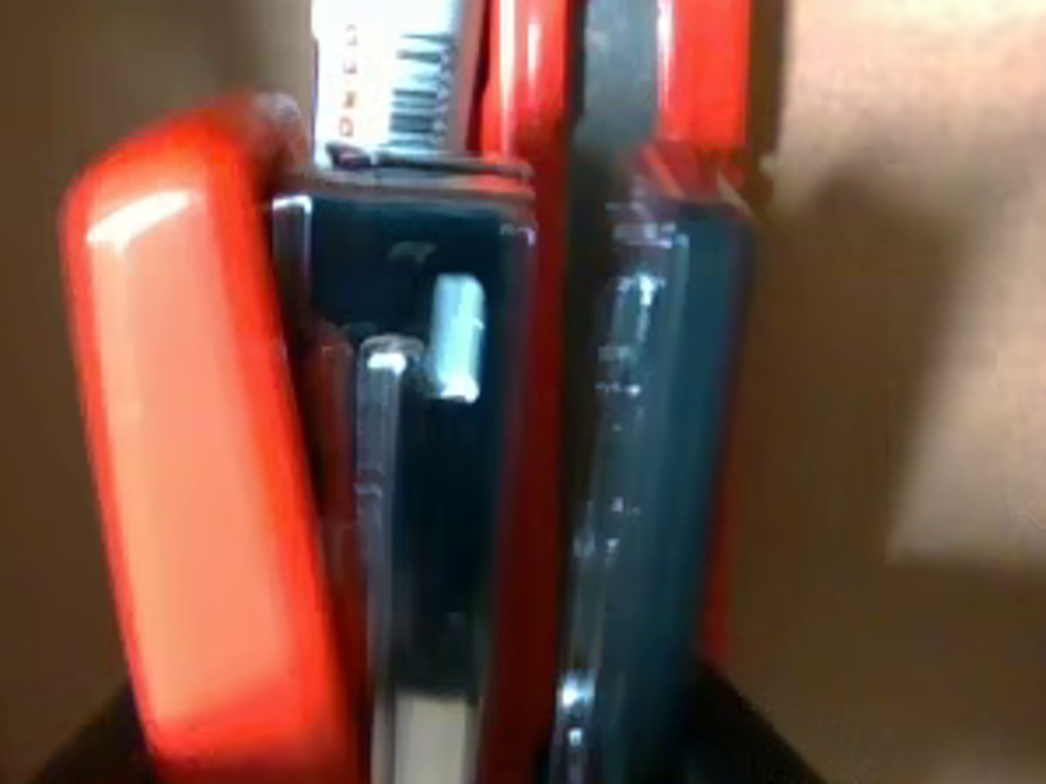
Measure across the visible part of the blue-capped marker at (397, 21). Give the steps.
Physical span ≈ 1.6 cm
Edge pixels: (313, 21), (481, 21)
Apparent span = 481 − 313 = 168 px
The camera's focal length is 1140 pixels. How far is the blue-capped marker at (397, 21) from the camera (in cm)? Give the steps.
Depth = focal length × physical span ÷ apparent span = 1140 × 1.6 ÷ 168 = 10.9 cm
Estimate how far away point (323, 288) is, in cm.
7.0
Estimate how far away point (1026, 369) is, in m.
0.116
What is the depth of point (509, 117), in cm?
10.6
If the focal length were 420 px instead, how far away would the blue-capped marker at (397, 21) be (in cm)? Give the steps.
Depth = focal length × physical span ÷ apparent span = 420 × 1.6 ÷ 168 = 4.0 cm
